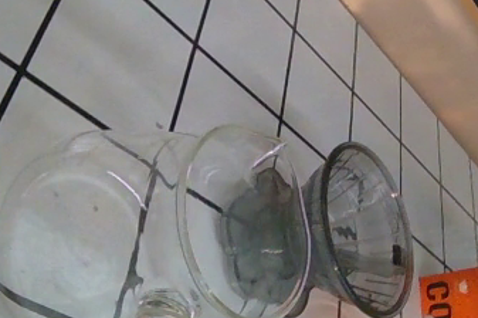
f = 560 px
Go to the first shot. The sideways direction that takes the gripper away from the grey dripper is left.
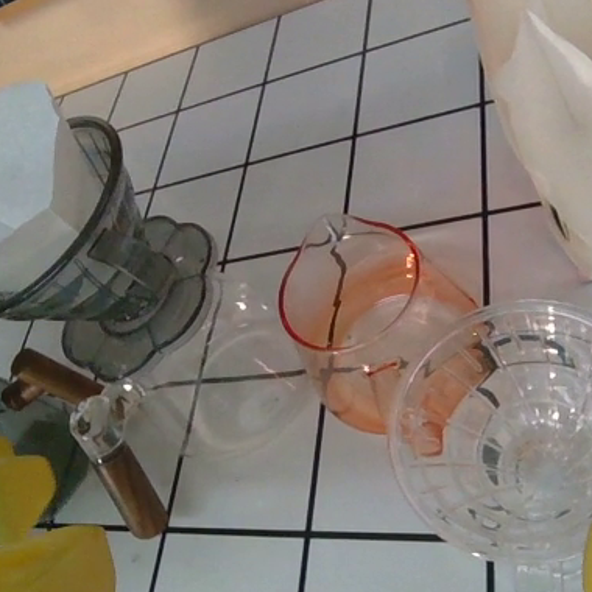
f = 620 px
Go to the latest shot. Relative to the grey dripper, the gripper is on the right.
